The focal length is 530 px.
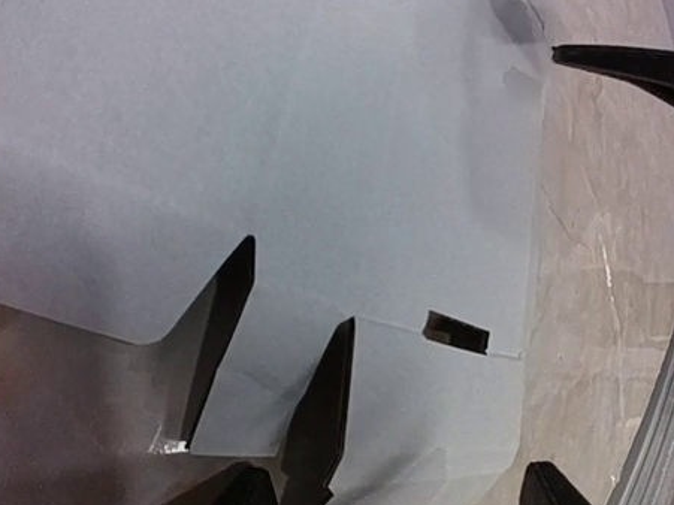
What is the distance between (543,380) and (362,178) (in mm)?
119

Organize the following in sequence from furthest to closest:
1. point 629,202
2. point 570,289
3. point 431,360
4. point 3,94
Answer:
point 629,202 → point 570,289 → point 431,360 → point 3,94

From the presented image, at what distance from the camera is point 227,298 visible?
0.095 metres

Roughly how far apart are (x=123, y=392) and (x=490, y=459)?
10.3 cm

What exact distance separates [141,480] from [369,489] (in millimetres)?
46

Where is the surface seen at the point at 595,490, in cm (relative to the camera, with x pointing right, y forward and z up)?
(13.2, 23.4, -12.7)

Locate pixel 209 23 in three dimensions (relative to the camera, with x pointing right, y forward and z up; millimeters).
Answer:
(-26, 97, 45)

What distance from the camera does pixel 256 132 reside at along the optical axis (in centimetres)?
10.3

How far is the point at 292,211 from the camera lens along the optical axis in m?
0.107

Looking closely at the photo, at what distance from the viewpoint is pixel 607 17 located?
292mm

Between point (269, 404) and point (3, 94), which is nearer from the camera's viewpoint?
point (3, 94)

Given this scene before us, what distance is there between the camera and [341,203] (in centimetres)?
11.7

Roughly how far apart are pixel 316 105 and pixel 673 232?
394 mm

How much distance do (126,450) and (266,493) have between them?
0.028 meters

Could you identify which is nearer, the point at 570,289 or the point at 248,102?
the point at 248,102

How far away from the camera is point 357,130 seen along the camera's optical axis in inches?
4.83

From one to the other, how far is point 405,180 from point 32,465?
106mm

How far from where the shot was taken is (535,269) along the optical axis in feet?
0.614

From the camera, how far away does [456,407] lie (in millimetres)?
124

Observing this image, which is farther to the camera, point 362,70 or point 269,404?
point 362,70

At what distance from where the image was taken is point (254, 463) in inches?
3.96

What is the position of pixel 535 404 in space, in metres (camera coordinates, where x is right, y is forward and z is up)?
(0.074, 0.184, -0.058)

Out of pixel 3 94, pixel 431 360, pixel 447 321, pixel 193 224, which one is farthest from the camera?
pixel 447 321
